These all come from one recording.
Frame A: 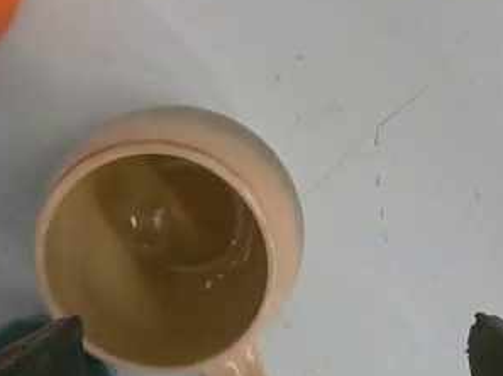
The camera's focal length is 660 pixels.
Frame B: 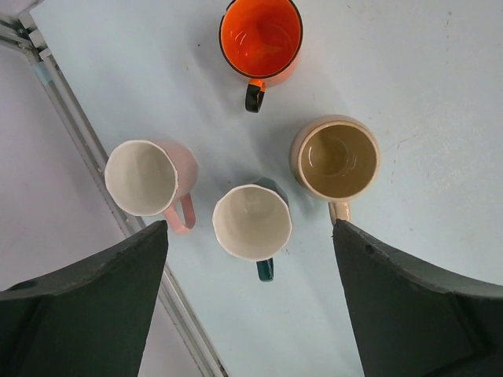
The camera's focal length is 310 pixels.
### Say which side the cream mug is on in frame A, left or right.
left

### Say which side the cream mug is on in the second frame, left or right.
right

